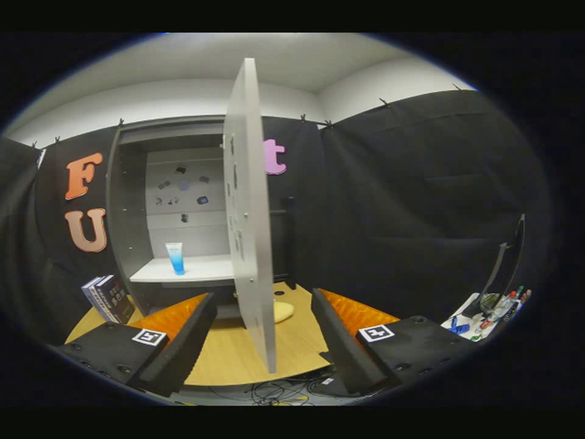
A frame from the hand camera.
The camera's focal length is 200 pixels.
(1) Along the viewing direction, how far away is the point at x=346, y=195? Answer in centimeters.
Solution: The depth is 120.9 cm.
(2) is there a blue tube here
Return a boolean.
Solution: True
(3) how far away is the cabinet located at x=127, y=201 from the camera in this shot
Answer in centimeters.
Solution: It's about 50.8 cm away.
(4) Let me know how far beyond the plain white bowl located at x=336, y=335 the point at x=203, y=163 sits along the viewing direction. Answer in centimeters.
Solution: I can't find the plain white bowl in this picture.
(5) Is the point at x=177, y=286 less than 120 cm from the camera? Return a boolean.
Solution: True
